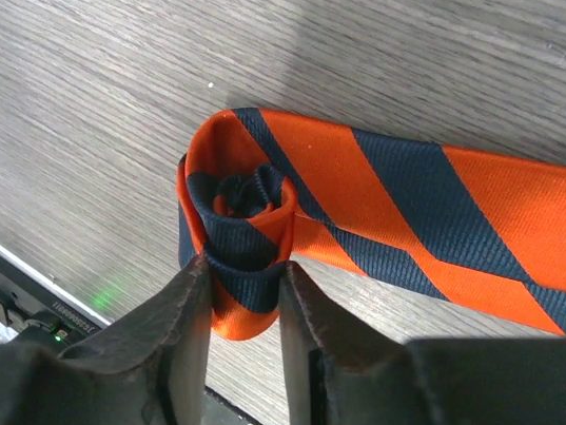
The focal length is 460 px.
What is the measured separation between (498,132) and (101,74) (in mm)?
138

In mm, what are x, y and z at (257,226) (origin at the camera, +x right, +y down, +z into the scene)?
(-7, 4, 127)

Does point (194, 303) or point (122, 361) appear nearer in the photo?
point (122, 361)

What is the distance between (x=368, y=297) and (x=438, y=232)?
4.9 cm

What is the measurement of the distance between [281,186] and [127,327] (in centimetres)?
7.0

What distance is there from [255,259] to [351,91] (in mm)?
55

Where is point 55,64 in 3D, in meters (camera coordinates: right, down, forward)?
(-0.093, -0.060, 0.179)

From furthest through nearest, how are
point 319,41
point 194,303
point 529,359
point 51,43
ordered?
1. point 51,43
2. point 319,41
3. point 194,303
4. point 529,359

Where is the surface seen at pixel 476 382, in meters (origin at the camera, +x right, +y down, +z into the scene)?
(0.014, 0.012, 0.033)

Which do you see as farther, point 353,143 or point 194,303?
point 353,143

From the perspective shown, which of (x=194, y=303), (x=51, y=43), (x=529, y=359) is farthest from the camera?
(x=51, y=43)

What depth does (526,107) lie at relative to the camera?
0.113 m

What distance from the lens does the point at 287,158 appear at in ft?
0.469

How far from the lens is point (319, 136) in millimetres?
135

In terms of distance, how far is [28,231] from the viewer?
26.4cm

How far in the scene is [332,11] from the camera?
121mm

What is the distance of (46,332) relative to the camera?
0.281 metres

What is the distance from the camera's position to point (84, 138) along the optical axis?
19.5 centimetres

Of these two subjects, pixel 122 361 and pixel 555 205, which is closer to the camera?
pixel 122 361

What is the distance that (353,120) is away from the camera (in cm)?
13.5

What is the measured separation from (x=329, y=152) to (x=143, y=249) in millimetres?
122

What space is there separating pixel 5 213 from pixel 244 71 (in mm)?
206

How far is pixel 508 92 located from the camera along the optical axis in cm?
11.3
